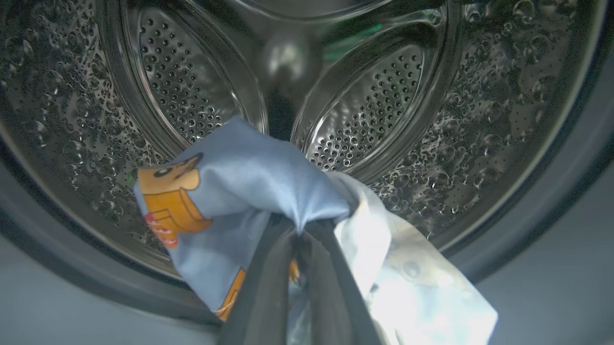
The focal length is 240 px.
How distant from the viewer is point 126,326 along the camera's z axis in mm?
132

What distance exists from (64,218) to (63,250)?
27 mm

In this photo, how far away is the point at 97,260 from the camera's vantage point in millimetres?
150

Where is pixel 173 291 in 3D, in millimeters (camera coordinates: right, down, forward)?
(-89, 84, 160)

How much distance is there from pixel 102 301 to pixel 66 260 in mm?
34

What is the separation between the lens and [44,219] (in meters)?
0.139

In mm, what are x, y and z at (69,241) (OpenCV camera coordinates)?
(-149, 46, 145)

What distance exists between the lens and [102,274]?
14.6cm

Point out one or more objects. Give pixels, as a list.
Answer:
- washing machine (182,86)

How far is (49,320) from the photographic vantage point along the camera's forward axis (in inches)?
4.31

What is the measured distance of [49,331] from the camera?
0.106 m

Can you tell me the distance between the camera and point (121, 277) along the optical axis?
0.499 ft

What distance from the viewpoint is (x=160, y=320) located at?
14.6cm

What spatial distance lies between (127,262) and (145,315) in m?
0.041
